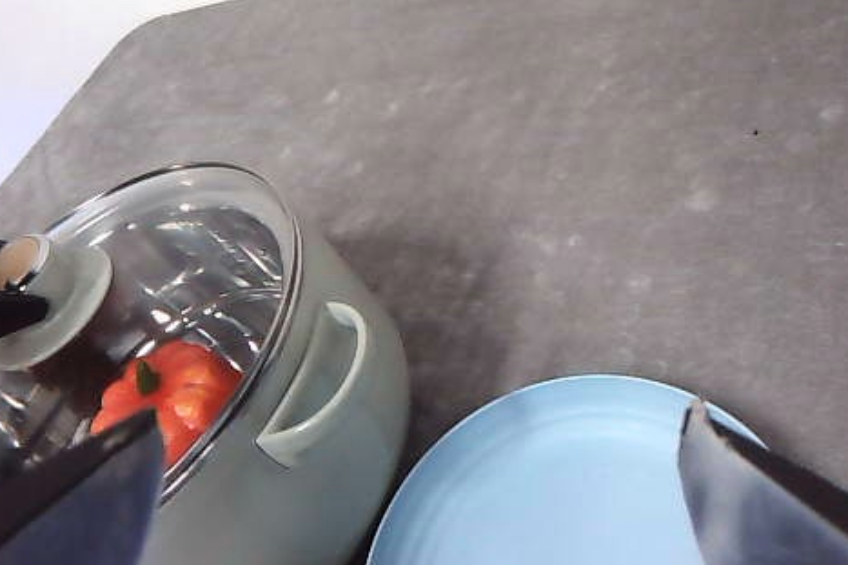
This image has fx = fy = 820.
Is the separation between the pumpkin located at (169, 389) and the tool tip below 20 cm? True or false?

False.

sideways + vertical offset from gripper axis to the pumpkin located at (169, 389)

12.4 cm left / 12.8 cm down.

